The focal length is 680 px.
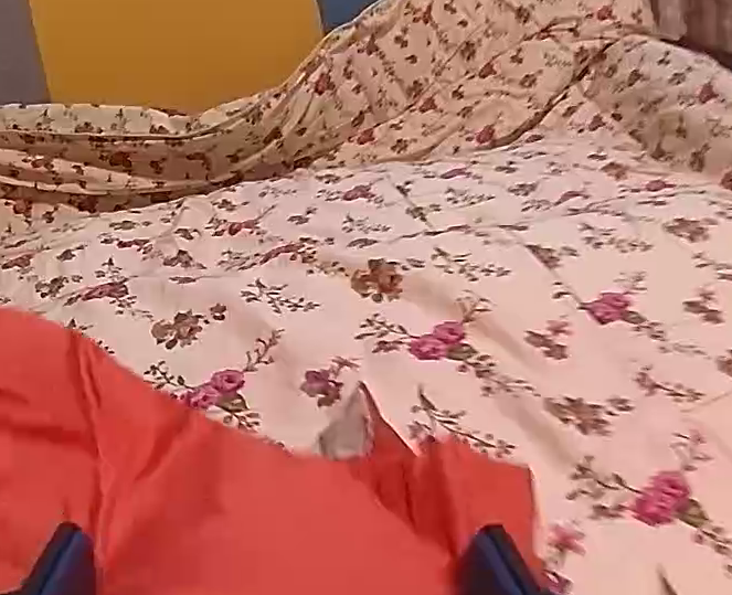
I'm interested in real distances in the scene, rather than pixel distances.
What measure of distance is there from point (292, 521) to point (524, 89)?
0.863m

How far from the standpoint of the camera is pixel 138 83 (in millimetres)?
835

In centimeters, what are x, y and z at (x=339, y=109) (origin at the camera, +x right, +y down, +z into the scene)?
(-3.1, -24.9, 87.6)

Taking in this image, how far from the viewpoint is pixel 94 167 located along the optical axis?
2.682ft

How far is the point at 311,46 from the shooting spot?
882 mm

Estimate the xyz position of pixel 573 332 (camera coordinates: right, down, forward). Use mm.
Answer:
(94, 14, 297)

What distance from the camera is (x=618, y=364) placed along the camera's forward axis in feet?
0.904

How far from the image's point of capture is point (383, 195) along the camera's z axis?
574mm

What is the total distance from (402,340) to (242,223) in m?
0.305

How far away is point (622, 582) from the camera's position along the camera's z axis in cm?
18.7

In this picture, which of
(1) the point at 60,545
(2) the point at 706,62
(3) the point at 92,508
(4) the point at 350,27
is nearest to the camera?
(1) the point at 60,545

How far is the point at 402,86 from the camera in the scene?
2.991 feet

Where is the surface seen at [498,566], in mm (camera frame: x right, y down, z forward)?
(22, 41, 98)

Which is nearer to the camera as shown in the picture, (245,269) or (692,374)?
(692,374)

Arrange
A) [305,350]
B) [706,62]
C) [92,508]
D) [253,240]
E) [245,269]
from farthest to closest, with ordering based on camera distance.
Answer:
[706,62]
[253,240]
[245,269]
[305,350]
[92,508]

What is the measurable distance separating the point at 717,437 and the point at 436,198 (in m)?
0.360

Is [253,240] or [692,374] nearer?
[692,374]

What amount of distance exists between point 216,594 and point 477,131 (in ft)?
2.755

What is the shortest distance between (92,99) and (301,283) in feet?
2.095

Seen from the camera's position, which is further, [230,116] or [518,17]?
[518,17]

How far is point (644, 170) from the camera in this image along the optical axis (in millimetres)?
581

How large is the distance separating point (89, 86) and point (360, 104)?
36.3 cm

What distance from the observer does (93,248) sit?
20.46 inches
